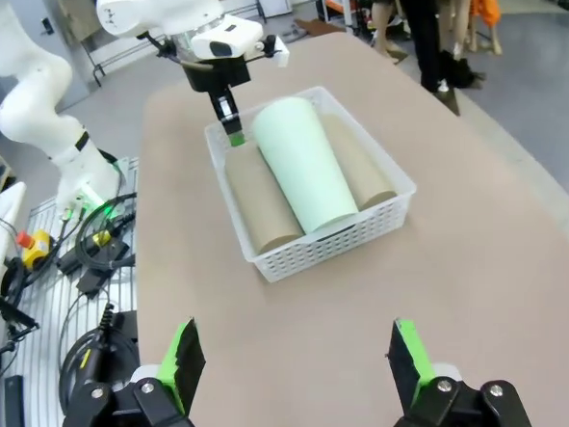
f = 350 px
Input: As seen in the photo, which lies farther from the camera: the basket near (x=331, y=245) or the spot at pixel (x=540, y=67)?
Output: The spot at pixel (x=540, y=67), it's more distant.
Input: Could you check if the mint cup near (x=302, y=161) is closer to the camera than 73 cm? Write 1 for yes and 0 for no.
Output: 1
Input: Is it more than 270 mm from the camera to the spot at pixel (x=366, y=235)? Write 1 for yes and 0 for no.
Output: 1
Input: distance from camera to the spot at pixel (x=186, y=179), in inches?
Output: Maybe 23.5 in.
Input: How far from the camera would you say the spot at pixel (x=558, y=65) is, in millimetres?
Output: 2070 mm from the camera.
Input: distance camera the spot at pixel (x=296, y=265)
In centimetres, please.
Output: I'd say 41.6 cm.
